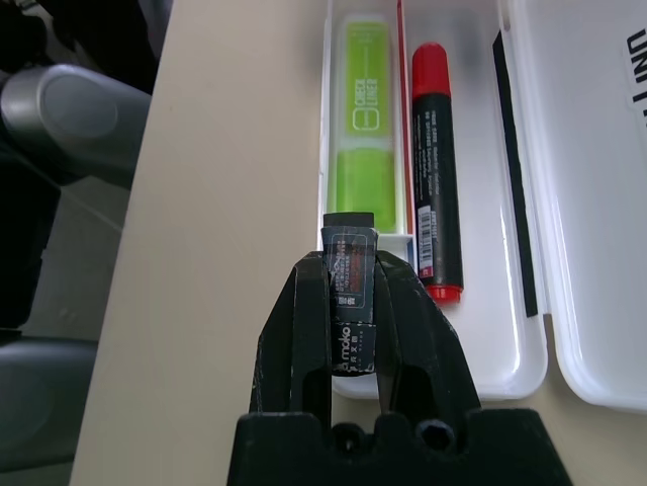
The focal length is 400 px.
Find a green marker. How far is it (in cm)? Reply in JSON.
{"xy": [362, 174], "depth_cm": 16.8}
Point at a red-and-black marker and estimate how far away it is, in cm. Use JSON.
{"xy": [435, 164], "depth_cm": 16.7}
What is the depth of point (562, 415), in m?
0.15
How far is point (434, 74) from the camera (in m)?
0.18
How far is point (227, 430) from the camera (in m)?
0.15
